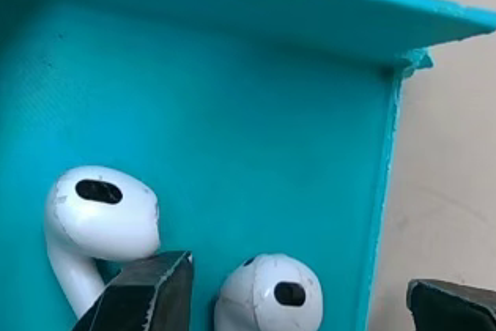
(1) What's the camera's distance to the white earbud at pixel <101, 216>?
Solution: 94 mm
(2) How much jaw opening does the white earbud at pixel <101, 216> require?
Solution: 20 mm
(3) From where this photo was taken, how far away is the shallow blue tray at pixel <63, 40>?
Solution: 101 mm
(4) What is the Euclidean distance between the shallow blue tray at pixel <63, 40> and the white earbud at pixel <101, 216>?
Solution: 31 mm
